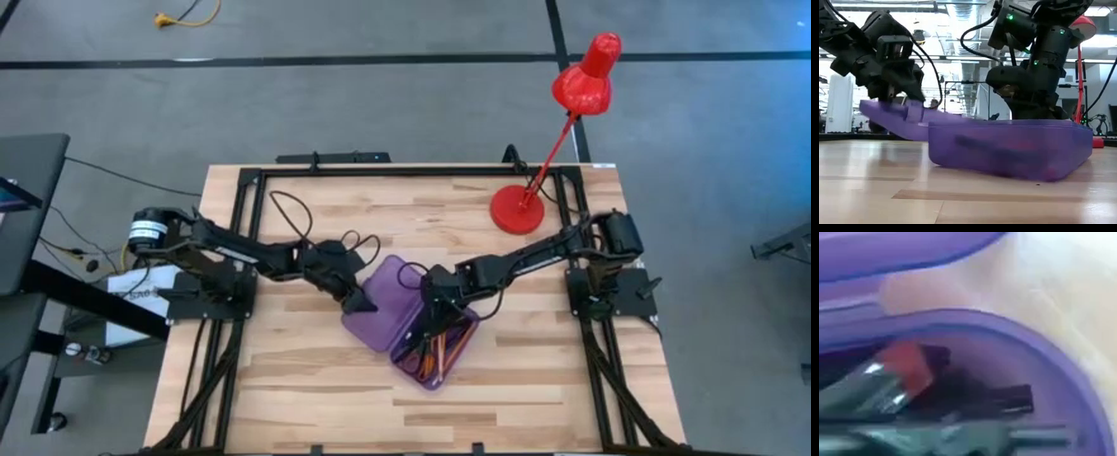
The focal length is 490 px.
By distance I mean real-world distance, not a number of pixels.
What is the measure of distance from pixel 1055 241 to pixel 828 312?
52 mm

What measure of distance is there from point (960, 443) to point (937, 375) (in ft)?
0.066

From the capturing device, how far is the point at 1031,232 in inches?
4.48

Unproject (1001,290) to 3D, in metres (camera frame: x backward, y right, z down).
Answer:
(-0.114, 0.007, -0.012)

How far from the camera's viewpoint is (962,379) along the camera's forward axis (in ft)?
0.364

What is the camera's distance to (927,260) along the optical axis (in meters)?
0.112

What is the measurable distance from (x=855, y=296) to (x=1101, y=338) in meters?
0.054

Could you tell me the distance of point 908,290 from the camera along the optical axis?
113 mm

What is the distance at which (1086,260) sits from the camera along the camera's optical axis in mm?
114

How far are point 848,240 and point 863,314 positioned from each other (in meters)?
0.017

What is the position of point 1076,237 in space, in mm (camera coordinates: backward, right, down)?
(-114, 22, -22)

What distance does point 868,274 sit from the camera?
0.111 meters

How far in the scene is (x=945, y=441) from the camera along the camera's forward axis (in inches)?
3.63

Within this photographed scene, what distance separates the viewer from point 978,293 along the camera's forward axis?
0.374 ft

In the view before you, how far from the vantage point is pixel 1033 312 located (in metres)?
0.114

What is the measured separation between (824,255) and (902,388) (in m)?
0.036

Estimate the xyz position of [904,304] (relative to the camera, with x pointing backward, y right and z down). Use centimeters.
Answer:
(-11.3, -1.5, -0.9)

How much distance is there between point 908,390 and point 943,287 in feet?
0.083
